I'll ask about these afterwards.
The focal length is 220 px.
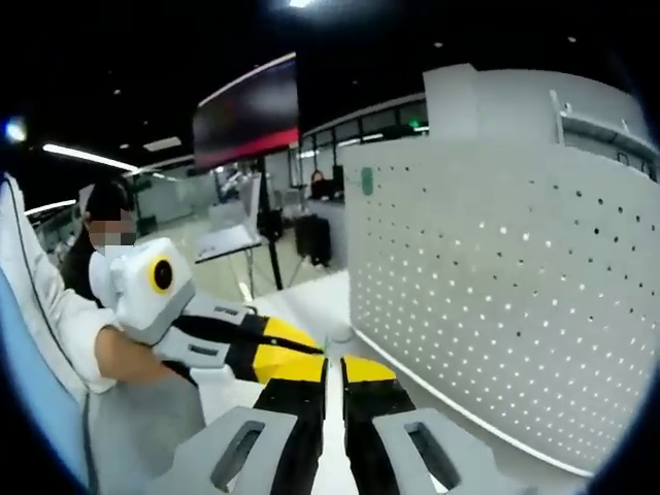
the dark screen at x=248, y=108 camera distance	59 centimetres
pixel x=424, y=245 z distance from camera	26 centimetres
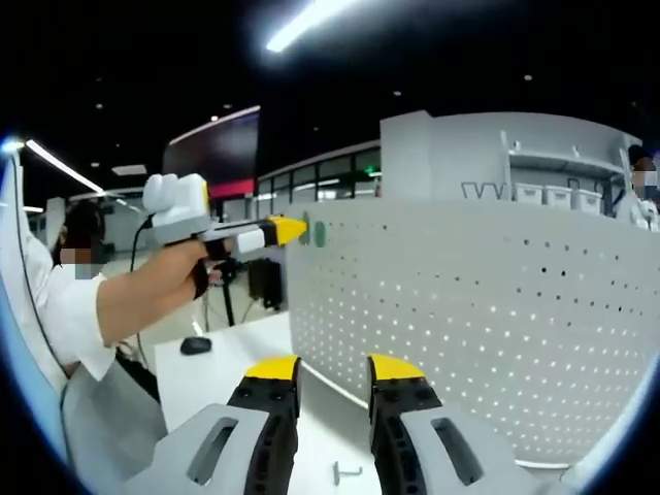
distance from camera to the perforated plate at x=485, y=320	19 centimetres
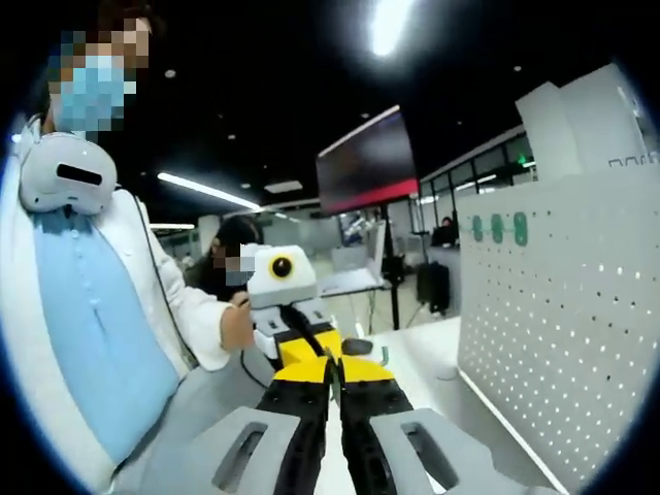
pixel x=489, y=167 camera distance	323 centimetres
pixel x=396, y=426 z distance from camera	5 centimetres
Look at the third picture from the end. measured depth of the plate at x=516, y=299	16 centimetres
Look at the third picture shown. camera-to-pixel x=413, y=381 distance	40 centimetres
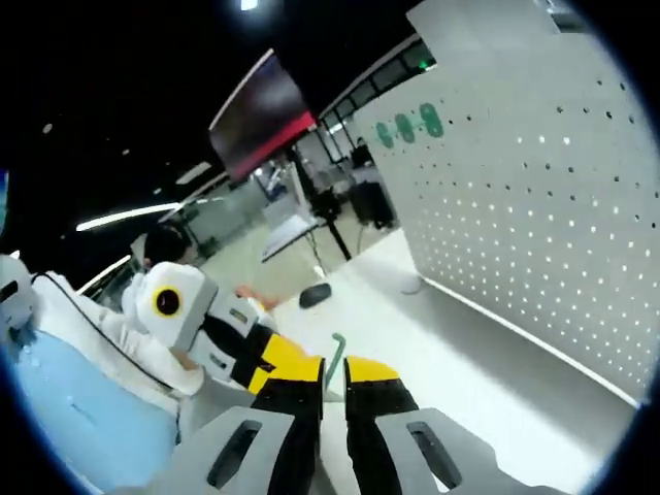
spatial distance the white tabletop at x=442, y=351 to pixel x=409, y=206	25 centimetres
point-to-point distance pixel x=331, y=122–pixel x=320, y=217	494 centimetres
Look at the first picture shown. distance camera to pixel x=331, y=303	57 centimetres
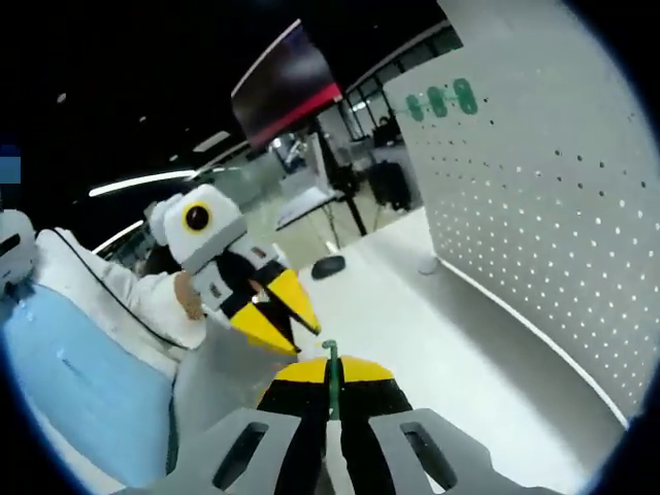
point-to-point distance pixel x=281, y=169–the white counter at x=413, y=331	505 centimetres
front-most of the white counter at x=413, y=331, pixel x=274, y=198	the white counter at x=413, y=331
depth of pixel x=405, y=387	25 centimetres
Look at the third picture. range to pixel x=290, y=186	482 centimetres
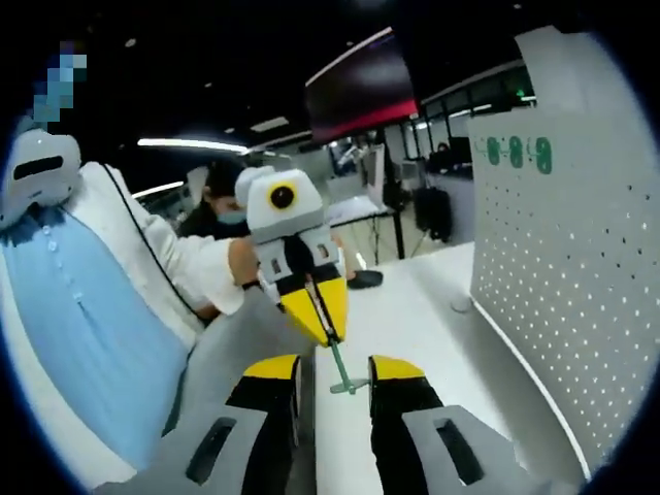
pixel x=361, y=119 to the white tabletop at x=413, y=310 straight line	66 centimetres
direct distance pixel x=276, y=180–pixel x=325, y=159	508 centimetres
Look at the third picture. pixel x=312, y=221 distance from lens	528 centimetres
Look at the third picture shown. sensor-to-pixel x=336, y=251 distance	437 centimetres
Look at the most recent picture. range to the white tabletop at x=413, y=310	44 centimetres
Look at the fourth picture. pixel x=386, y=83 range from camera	323 centimetres
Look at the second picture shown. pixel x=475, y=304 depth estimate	20 centimetres
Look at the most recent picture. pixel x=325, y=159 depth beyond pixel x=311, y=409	450 centimetres
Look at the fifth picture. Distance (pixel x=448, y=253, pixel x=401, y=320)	16 centimetres
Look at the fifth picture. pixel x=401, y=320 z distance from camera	36 centimetres
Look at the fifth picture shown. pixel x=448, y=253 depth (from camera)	39 centimetres
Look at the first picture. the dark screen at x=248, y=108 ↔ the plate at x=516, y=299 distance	84 centimetres
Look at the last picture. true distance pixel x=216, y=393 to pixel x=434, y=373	32 centimetres
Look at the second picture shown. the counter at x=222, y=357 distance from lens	47 centimetres
